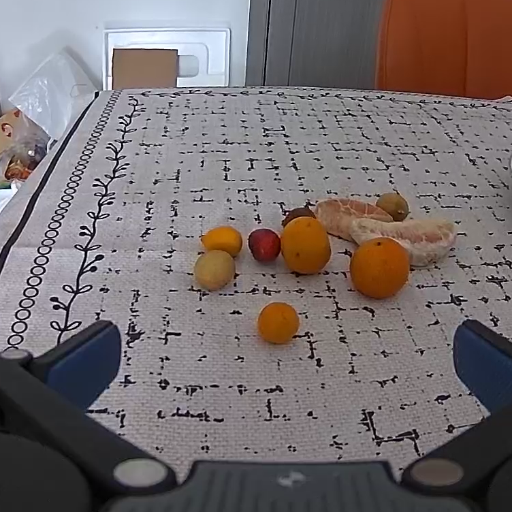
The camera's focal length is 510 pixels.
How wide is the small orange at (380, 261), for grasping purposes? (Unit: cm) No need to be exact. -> 4
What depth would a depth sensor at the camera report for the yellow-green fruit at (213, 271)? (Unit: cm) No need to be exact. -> 33
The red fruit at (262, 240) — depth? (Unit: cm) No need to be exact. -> 36
